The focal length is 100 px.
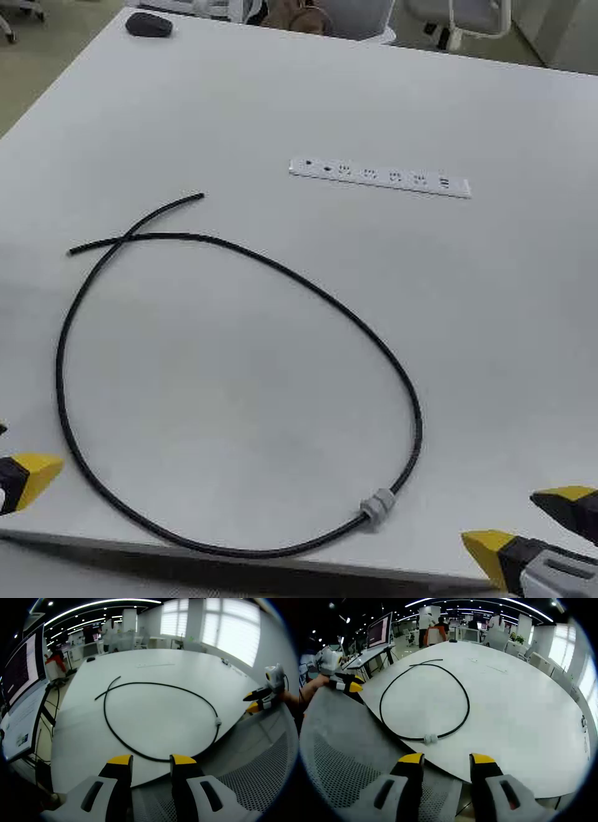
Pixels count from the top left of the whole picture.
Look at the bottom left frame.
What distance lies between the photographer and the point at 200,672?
595 mm

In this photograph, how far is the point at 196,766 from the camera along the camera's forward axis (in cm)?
7.7

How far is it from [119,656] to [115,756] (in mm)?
876

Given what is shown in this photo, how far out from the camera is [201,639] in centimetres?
193.8

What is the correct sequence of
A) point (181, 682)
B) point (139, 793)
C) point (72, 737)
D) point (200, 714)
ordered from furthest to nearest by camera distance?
point (181, 682)
point (200, 714)
point (72, 737)
point (139, 793)

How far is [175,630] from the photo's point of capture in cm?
253.3

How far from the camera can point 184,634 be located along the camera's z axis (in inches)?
92.20

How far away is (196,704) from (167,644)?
3.435 metres

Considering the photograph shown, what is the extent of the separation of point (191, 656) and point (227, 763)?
112.0 centimetres

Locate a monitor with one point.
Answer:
(21, 663)

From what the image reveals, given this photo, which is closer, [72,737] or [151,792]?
[151,792]

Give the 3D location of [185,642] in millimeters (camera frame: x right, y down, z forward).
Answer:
(558, -1100, 1240)

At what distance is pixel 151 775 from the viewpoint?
18.4 centimetres

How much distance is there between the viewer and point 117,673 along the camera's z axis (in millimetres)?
516

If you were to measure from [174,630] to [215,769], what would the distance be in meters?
3.948

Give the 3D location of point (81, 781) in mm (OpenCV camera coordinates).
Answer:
(-169, 170, 148)

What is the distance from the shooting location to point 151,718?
0.298 metres

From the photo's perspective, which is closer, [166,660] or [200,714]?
[200,714]
